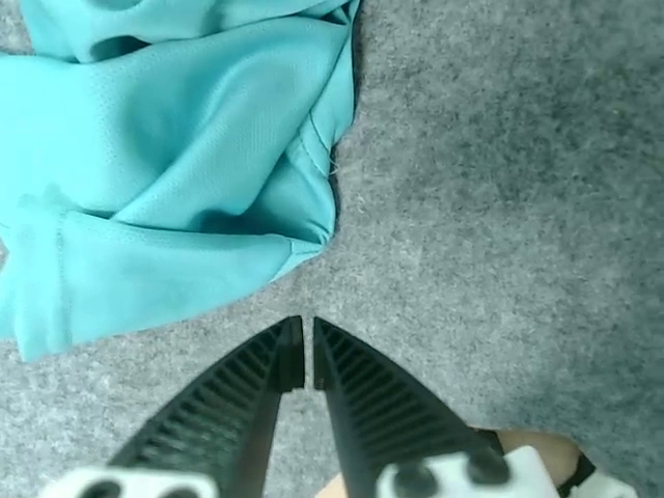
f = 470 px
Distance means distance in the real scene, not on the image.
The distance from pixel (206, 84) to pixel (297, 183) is 4.6 centimeters.
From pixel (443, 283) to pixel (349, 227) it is 4.4 centimeters.
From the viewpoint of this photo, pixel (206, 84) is 14.6 centimeters away.
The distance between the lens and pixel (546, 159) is 17.1 centimeters.
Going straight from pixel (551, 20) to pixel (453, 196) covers 6.7 centimeters.
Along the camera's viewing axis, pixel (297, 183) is 17.2 centimeters out.
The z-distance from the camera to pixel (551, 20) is 16.0 centimeters.
